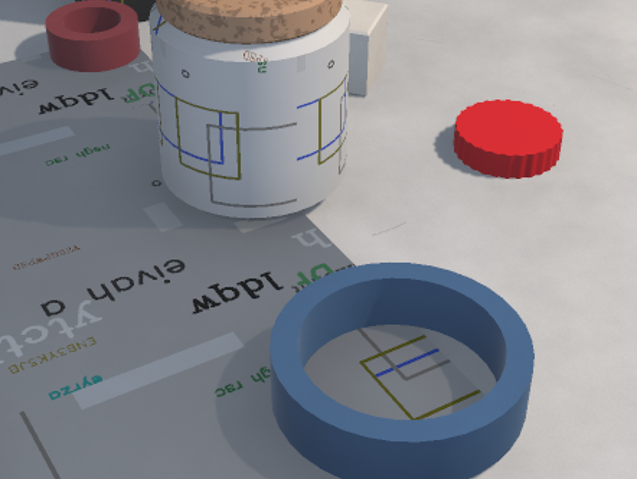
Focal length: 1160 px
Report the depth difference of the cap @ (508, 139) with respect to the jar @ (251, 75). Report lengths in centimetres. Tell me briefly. About 8.7 cm further away.
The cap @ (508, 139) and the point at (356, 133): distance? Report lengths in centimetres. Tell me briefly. Estimated: 7.8 cm.
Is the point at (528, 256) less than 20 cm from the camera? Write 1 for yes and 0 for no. 0
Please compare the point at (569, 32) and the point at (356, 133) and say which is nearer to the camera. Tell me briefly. The point at (356, 133) is closest.
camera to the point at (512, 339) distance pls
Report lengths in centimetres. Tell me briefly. Looks like 42.4 cm.
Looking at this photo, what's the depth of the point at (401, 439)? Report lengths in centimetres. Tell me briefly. The depth is 38.4 cm.
